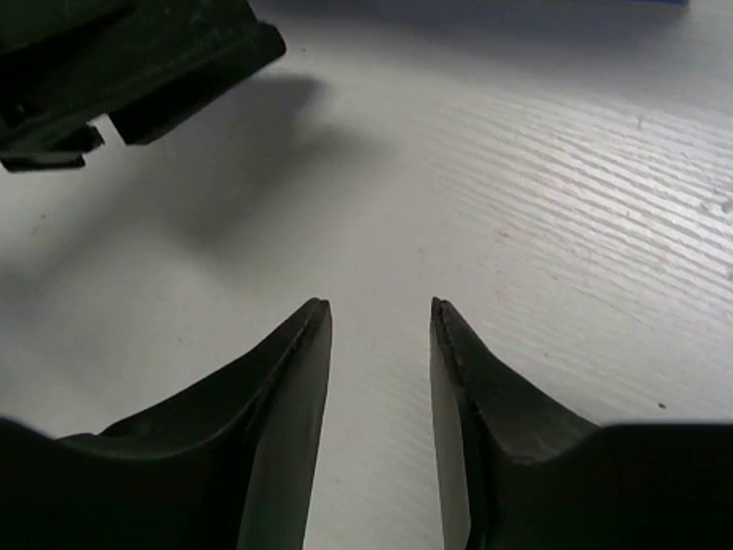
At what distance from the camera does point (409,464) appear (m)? 0.237
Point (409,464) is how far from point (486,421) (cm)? 16.7
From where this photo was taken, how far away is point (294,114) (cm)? 28.2
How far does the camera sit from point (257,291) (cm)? 28.0
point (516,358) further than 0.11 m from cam yes
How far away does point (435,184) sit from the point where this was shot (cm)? 24.5
